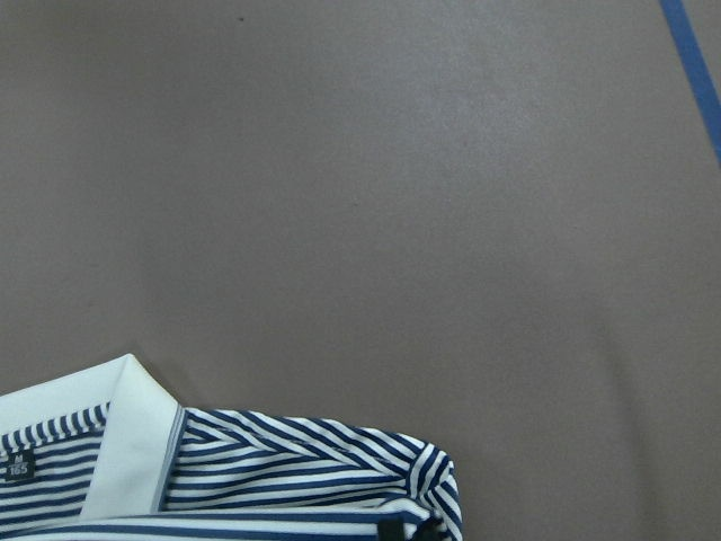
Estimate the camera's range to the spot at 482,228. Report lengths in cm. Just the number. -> 25.5
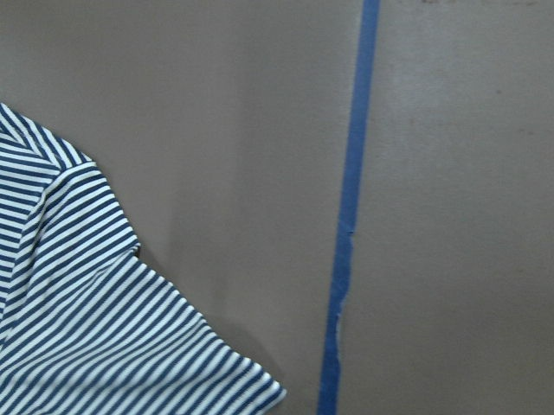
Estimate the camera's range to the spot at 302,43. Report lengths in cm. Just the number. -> 25.4
